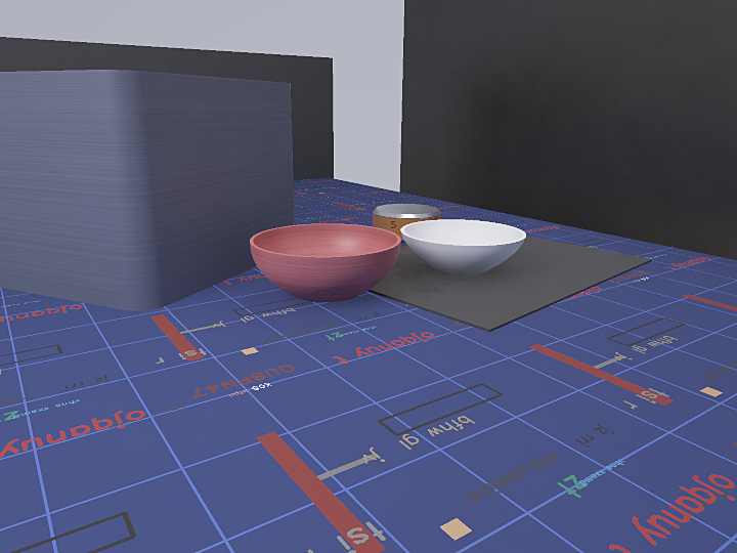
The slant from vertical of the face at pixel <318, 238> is 17°.
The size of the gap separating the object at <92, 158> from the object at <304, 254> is 39 mm.
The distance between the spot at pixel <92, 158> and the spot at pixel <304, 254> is 197 mm.
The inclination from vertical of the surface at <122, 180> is 0°.
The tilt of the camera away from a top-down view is 73°.
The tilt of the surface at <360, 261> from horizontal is 84°.
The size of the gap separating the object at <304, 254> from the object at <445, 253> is 22 mm.
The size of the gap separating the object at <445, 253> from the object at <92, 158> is 135 mm.
